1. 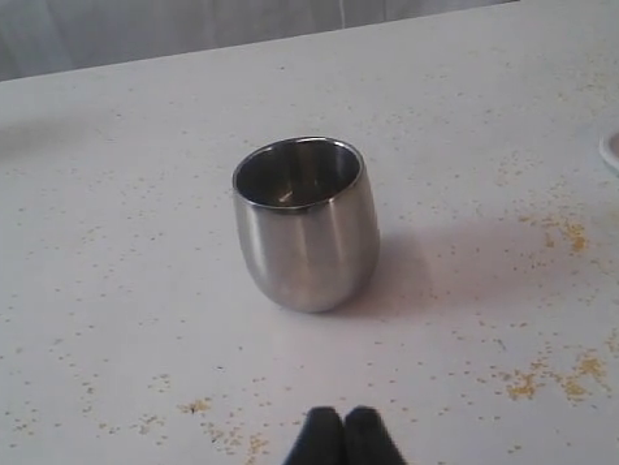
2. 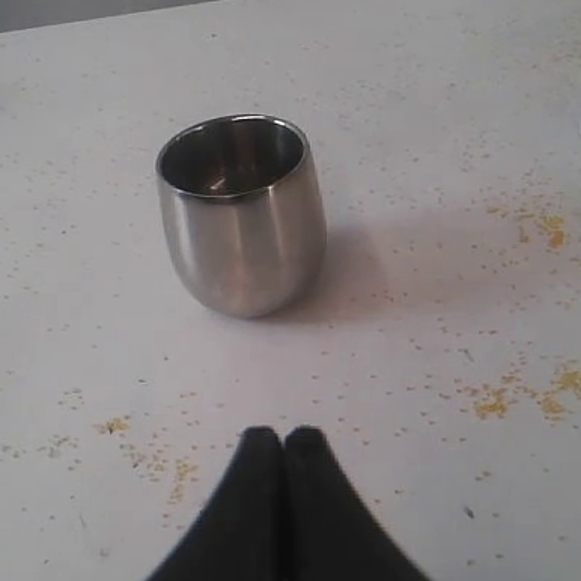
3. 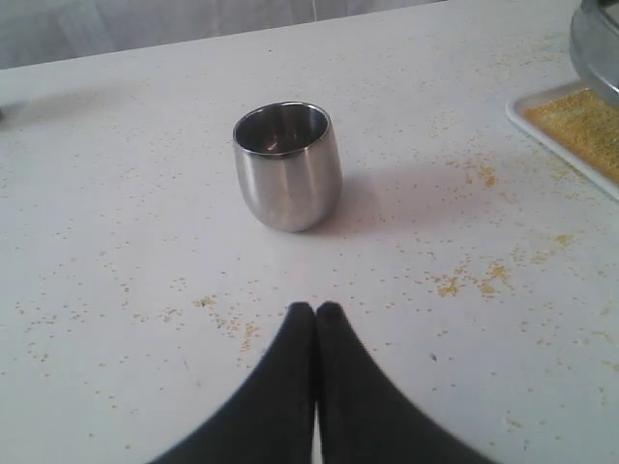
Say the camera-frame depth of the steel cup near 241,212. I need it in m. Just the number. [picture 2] 0.305
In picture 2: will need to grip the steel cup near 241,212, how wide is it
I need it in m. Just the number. 0.072
